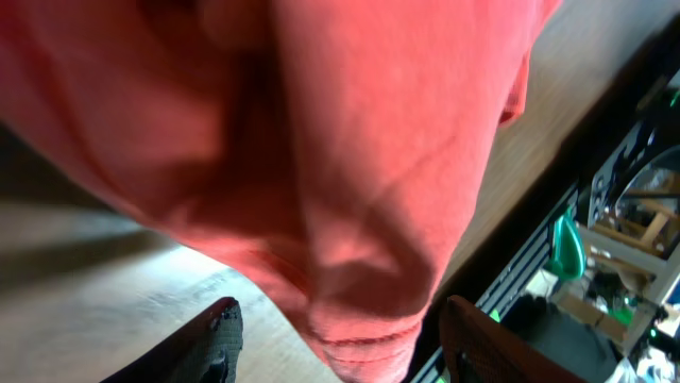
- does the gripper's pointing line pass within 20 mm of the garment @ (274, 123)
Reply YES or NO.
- NO.
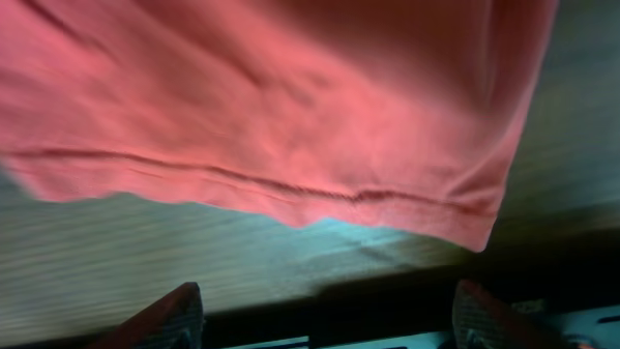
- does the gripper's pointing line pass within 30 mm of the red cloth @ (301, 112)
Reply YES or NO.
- NO.
